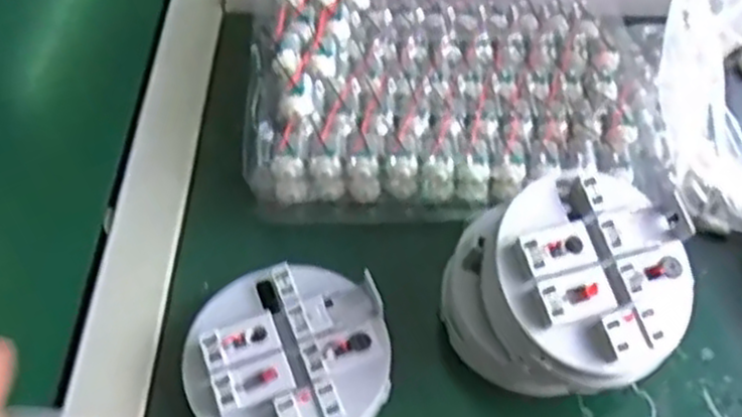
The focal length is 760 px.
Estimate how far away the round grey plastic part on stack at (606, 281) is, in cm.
37.8
